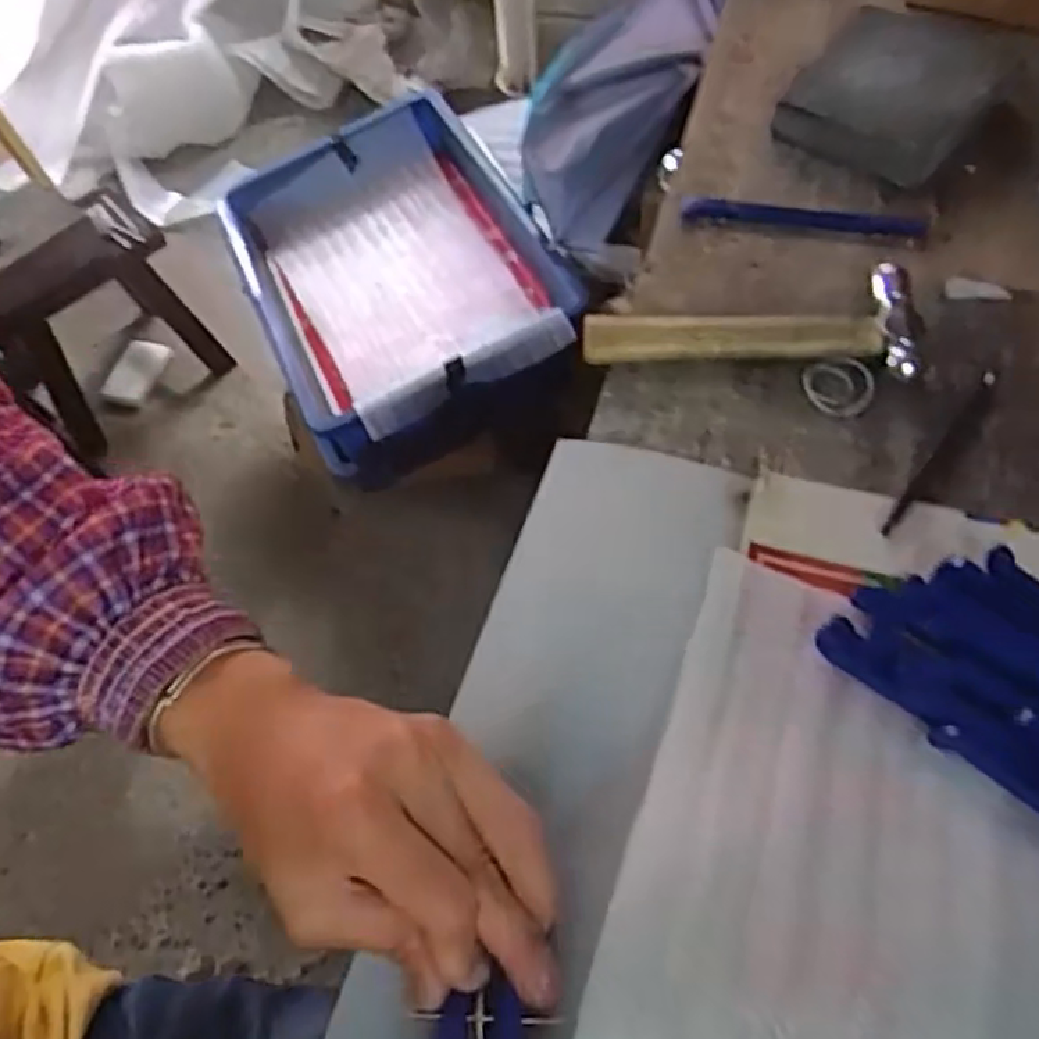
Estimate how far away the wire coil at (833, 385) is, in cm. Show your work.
Edges: (801, 387), (875, 387)
True size parallel to the image plane ≈ 3.5 cm
Size in the image = 875 - 801 = 74 px
Focal length ≈ 920 px
Distance from the camera = focal length × true size / size in the image = 920 × 3.5 / 74 = 43.5 cm
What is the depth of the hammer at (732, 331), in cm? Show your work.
Edges: (583, 320), (920, 320)
True size parallel to the image plane ≈ 16.1 cm
Size in the image = 920 - 583 = 337 px
Distance from the camera = focal length × true size / size in the image = 920 × 16.1 / 337 = 44.0 cm
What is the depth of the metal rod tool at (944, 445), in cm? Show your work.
Edges: (997, 372), (887, 536)
True size parallel to the image plane ≈ 8.6 cm
Size in the image = √((997 - 887)² + (536 - 372)²) = 197 px
Distance from the camera = focal length × true size / size in the image = 920 × 8.6 / 197 = 40.2 cm
